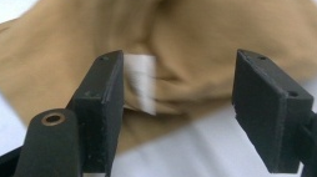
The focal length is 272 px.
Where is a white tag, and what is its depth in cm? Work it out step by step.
Position in the image: (140, 85)
Opposite edges: (139, 55), (139, 109)
Apparent size = 109 − 55 = 54 px
Physical size ≈ 3.0 cm
Depth = focal length × physical size ÷ apparent size = 272 × 3.0 ÷ 54 = 15.1 cm
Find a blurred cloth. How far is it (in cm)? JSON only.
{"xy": [215, 0], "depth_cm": 15.9}
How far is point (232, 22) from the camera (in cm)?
15.2
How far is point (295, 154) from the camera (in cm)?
7.3
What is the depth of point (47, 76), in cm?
17.7
